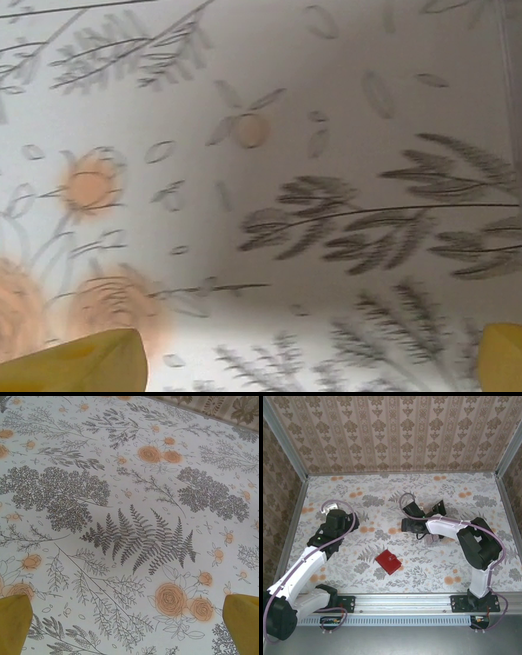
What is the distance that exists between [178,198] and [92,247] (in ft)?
0.10

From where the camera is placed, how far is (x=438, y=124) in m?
0.11

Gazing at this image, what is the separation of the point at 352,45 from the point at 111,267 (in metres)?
0.09

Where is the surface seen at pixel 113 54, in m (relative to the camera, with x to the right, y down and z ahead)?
(-0.041, -0.040, 0.133)

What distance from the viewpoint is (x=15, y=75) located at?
0.14 m

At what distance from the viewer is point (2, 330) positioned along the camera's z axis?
5.62 inches

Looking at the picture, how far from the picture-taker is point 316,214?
0.12 metres

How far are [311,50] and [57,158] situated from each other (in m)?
0.08

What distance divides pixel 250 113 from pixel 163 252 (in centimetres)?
4.5

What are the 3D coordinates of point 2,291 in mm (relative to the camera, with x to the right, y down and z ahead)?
(-75, 28, 143)

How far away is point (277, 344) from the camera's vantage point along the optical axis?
0.12 metres

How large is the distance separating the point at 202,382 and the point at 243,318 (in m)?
0.02

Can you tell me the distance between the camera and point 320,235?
118 millimetres

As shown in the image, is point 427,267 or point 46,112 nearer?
point 427,267

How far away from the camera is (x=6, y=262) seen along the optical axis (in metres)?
0.14

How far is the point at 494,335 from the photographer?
3.33 inches

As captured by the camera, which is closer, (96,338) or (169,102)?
(96,338)

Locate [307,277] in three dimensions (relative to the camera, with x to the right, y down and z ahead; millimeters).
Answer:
(12, 21, 120)

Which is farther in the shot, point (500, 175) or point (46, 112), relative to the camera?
point (46, 112)

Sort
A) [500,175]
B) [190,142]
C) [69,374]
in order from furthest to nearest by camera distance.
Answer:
[190,142] → [500,175] → [69,374]

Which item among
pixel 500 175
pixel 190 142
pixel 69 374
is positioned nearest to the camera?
pixel 69 374

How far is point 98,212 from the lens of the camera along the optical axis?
5.29 inches
